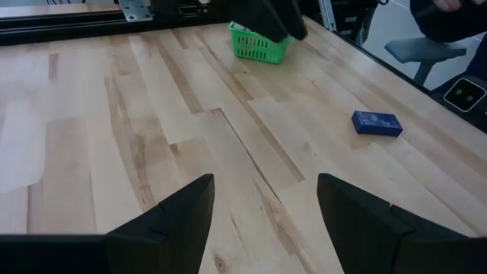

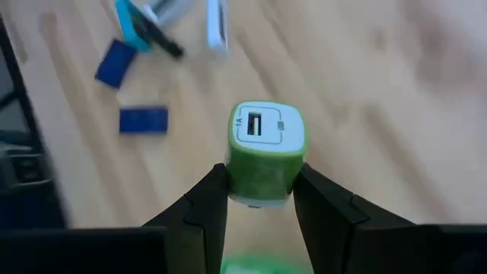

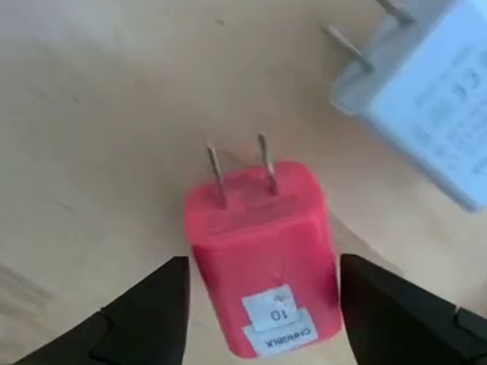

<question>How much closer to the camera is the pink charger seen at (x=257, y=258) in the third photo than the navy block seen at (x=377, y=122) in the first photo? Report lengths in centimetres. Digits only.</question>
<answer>24.8</answer>
